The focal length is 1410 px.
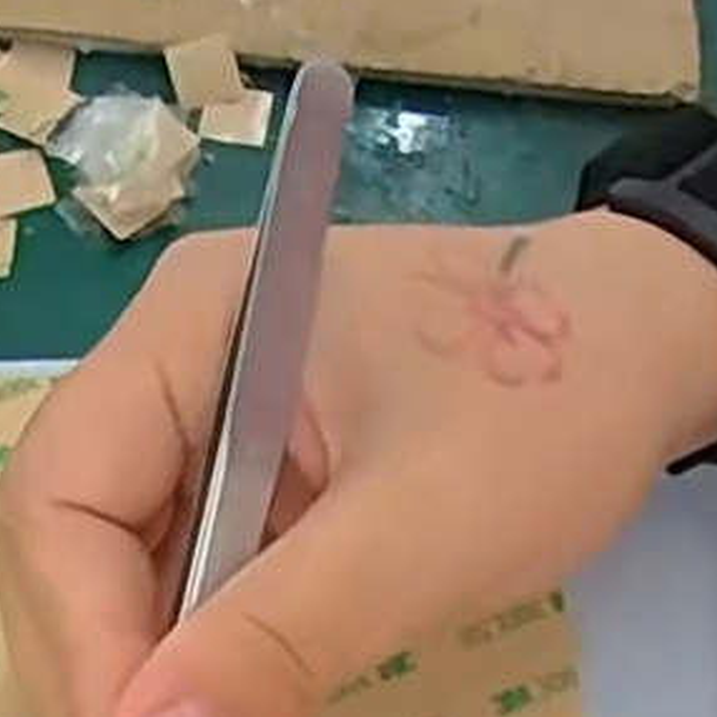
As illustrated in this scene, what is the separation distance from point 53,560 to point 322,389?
0.044 m

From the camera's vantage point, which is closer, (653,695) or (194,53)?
(653,695)

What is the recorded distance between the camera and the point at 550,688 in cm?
26.7

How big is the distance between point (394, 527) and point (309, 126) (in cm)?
5.6

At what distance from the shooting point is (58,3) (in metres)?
0.320

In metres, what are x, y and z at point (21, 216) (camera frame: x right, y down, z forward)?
(-0.074, -0.031, 0.304)

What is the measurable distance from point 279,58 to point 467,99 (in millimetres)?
45

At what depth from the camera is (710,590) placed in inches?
10.79

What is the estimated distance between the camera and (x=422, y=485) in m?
0.192

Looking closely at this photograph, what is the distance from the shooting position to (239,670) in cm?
18.4

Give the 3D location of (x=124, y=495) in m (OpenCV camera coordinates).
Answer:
(-0.032, 0.019, 0.195)

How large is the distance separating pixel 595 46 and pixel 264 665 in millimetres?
192

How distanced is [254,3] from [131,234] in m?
0.066

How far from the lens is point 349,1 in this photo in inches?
12.81

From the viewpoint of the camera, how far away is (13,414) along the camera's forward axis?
281mm

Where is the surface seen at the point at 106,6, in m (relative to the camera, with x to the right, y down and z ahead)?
(-0.059, -0.082, 0.320)

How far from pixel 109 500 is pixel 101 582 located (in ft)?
0.036

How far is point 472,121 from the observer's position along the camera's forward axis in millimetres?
326

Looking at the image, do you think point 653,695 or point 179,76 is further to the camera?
point 179,76

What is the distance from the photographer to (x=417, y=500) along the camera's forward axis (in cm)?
19.1
